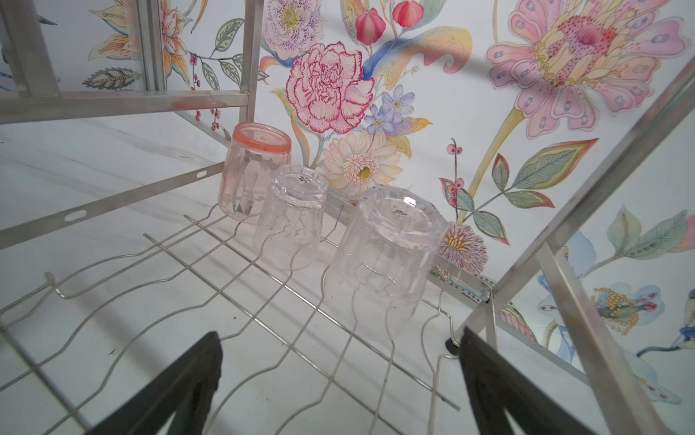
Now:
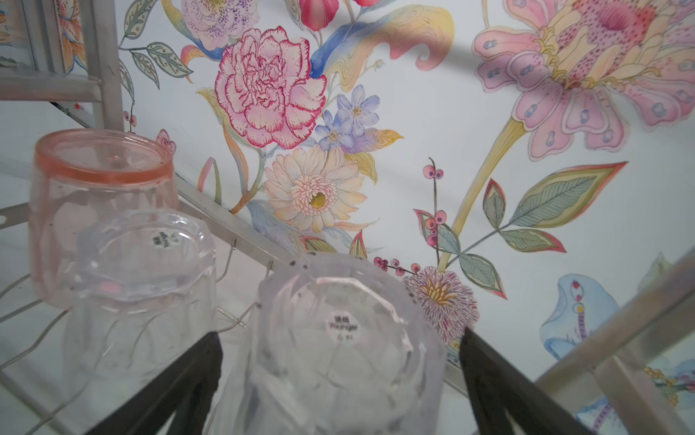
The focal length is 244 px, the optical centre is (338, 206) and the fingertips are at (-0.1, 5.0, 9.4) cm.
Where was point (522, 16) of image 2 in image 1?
[522, 34]
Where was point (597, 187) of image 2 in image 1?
[577, 158]
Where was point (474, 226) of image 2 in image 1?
[485, 189]
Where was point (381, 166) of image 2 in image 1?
[414, 145]
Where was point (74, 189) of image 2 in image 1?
[254, 153]
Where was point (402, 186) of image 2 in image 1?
[430, 160]
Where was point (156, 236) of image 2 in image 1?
[299, 177]
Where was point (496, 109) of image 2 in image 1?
[502, 101]
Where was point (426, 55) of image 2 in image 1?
[451, 62]
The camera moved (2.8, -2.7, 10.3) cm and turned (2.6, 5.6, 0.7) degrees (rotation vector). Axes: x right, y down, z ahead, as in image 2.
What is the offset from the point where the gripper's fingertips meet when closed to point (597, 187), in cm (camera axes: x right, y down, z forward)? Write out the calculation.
Same point in image 1: (577, 158)
Lens distortion: small
Without the rotation = (577, 158) rotated by (-2.6, -5.6, -0.7) degrees = (532, 170)
Shift in x = 532 − 597 = -65 px
Pixels from centre = 532 − 338 = 194 px
Depth = (focal length × move right − pixels from centre × move ahead) ÷ shift = (244 × 2.8 − 194 × 10.3) ÷ (-65) = (683.2 − 1998.2) ÷ (-65) = -1315 ÷ (-65) = 20.2 cm
Right of the camera ≈ 21.6 cm
Down from the camera ≈ -1.4 cm
Offset = (right, down, depth) − fingertips = (21.6, -1.4, 20.2) − (-0.1, 5.0, 9.4) = (21.7, -6.4, 10.8) cm
Between the fingers? no
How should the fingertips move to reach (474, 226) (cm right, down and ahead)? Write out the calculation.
Same point in image 1: (485, 189)
Lens distortion: small, but non-square pixels can throw off triangulation
Estimated depth ≈ 24.9 cm
Right of the camera ≈ 14.0 cm
Down from the camera ≈ 1.9 cm
Offset = (right, down, depth) − fingertips = (14.0, 1.9, 24.9) − (-0.1, 5.0, 9.4) = (14.1, -3.1, 15.5) cm
Between the fingers? no
